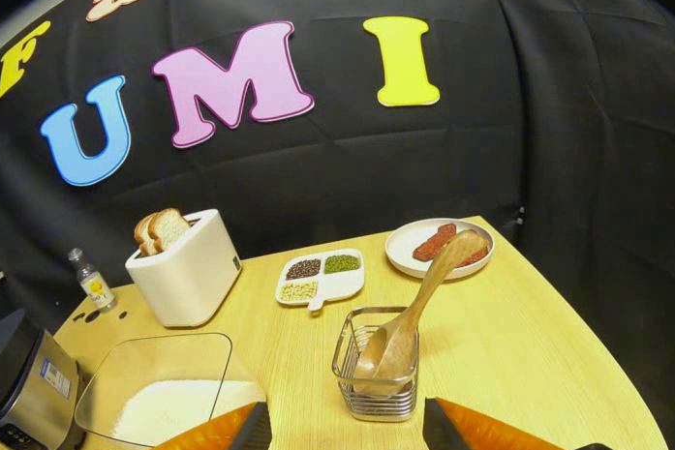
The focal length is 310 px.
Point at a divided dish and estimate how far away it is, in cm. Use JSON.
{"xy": [322, 276], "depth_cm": 56.1}
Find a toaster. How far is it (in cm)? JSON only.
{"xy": [185, 267], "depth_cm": 46.4}
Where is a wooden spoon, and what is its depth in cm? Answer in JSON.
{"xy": [421, 301], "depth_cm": 28.2}
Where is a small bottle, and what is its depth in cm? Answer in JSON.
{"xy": [88, 278], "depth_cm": 56.5}
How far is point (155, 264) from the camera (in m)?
0.435
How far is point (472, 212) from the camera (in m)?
0.854
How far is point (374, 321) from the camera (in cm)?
34.1
